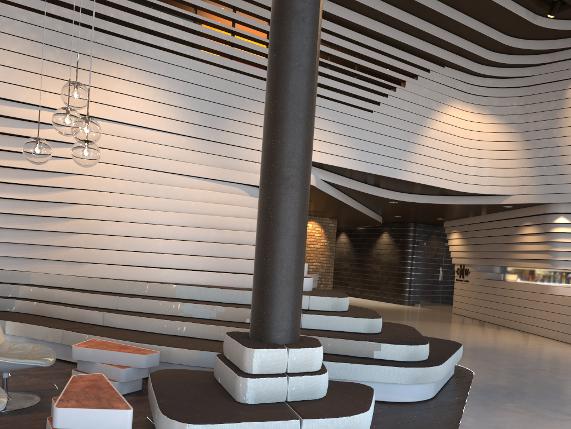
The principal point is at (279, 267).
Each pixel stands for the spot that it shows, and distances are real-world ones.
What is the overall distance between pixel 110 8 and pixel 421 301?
1256cm

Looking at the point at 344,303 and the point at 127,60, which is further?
the point at 127,60

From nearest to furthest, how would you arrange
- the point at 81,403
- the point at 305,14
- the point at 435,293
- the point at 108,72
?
the point at 81,403, the point at 305,14, the point at 108,72, the point at 435,293

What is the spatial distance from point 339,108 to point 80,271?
4.85 m

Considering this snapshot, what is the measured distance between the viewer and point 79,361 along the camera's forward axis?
462 cm

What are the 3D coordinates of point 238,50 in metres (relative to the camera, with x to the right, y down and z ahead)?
(-0.59, -3.13, 7.09)

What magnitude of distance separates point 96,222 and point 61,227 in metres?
0.45

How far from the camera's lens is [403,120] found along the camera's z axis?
900 centimetres

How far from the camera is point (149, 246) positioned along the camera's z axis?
614 cm

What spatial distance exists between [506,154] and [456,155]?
42.0 inches

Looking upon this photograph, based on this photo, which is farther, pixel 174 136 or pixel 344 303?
pixel 174 136

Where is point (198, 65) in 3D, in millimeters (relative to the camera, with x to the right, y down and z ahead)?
(-1115, -2779, 6769)

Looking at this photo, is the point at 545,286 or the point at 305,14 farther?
the point at 545,286

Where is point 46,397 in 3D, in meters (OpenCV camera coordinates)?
(-1.98, 1.10, 4.16)

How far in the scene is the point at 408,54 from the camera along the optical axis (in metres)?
9.00

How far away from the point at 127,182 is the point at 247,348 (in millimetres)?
3843

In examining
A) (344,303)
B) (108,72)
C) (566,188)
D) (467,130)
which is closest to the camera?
(344,303)

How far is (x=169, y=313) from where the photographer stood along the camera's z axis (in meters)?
5.64

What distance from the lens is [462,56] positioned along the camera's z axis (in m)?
9.49

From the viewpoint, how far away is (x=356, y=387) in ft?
12.5

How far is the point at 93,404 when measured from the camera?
9.67ft

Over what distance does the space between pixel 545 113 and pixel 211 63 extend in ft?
22.0

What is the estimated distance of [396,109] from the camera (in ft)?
29.1
